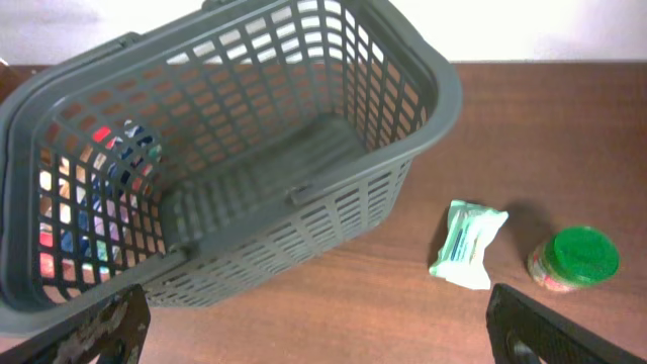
### A crop window is centered on the mint-green packet seen at column 467, row 243. To re-center it on the green-lidded jar, which way should it slide, left or right?
right

### Suppose the left side of the image were blacked out. Would the green-lidded jar be hidden?
no

### Does the mint-green packet seen at column 467, row 243 fall inside the left half of the frame?
no

